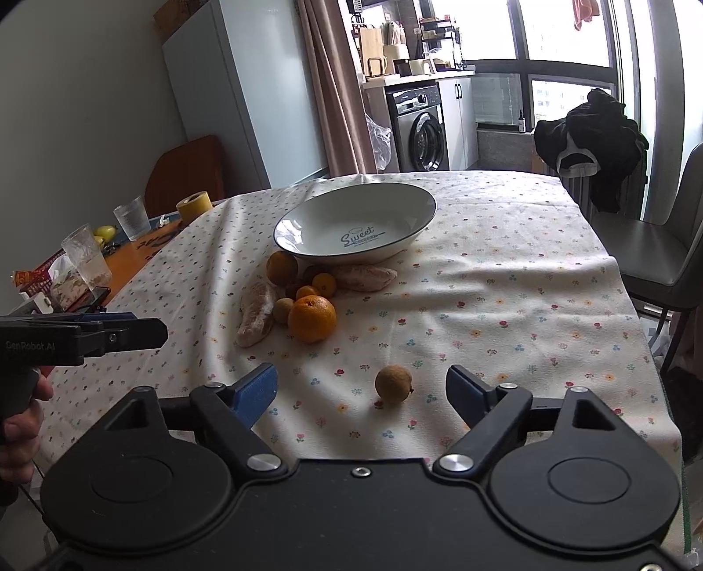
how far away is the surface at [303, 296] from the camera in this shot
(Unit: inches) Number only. 12.4
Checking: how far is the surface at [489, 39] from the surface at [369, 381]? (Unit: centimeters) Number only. 305.2
